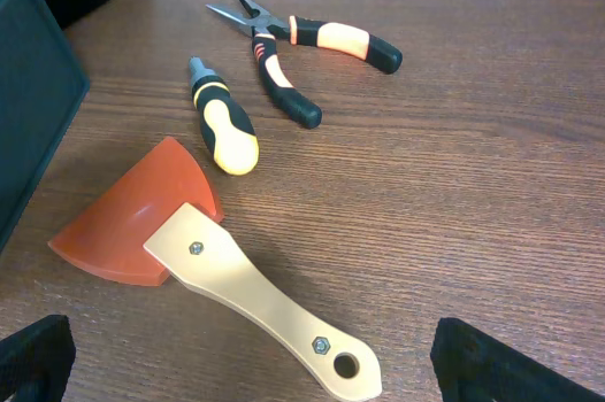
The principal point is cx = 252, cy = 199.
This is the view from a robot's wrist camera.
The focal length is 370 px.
Operator: What would the camera-frame (x right, y down, z forward) coordinates of the scraper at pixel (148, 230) be, in centimetres, if you shifted the origin to the gripper's fingertips?
Robot: [-5.6, -1.8, 10.9]
